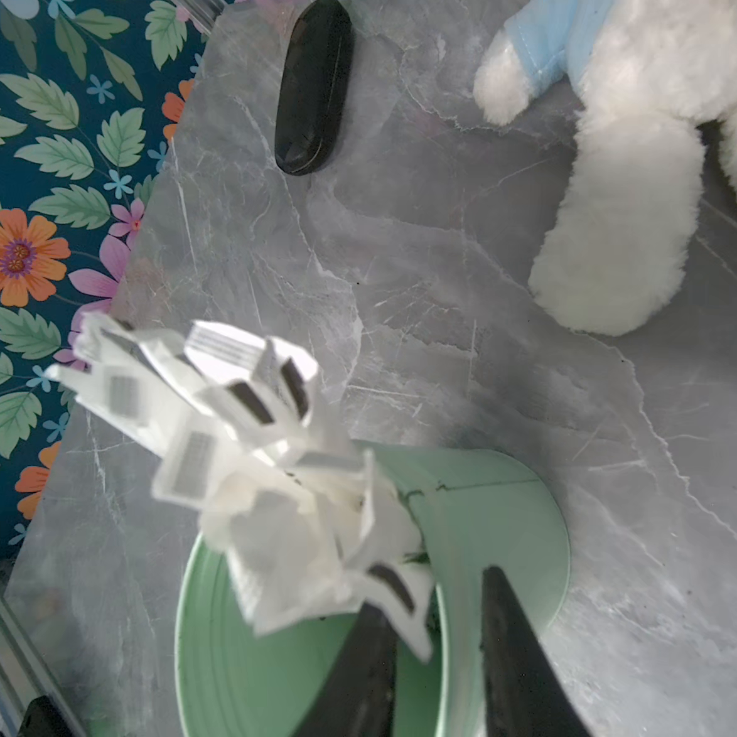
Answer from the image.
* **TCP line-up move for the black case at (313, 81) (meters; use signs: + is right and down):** -0.102, -0.119
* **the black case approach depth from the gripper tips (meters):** 0.360
